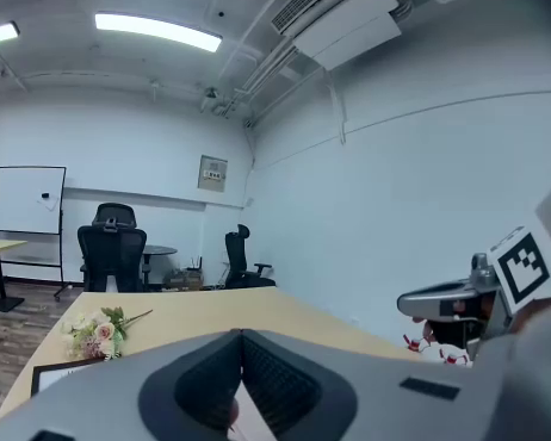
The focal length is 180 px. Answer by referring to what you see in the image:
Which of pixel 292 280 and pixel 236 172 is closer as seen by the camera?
pixel 292 280

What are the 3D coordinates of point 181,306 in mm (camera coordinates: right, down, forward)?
(-345, 326, 564)

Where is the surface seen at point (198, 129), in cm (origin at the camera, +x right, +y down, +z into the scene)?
(-115.1, -147.9, 253.8)

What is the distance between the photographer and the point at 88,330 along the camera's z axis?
0.20m

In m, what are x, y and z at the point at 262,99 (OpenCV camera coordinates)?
(-0.131, -1.937, 2.640)

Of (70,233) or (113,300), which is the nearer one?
(113,300)

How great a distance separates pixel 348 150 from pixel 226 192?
6.203 feet

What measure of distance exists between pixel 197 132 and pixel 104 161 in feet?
4.72

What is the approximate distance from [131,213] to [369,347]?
5.193 feet

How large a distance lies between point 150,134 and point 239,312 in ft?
8.99

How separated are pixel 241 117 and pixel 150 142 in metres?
1.59

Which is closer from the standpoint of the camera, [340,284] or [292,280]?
[340,284]

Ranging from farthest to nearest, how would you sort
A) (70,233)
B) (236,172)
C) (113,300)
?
(236,172), (70,233), (113,300)

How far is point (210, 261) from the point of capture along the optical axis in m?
2.68

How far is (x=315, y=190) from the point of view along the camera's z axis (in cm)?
194.8

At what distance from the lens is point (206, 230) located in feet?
8.73

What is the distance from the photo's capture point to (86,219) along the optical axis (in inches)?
63.38

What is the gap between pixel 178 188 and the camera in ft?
7.75

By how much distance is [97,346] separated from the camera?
0.20 m

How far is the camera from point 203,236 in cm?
262.4

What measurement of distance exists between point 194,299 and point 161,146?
2481mm

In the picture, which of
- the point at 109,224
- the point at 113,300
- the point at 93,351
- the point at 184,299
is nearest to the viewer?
the point at 93,351

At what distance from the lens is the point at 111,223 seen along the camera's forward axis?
0.90 m
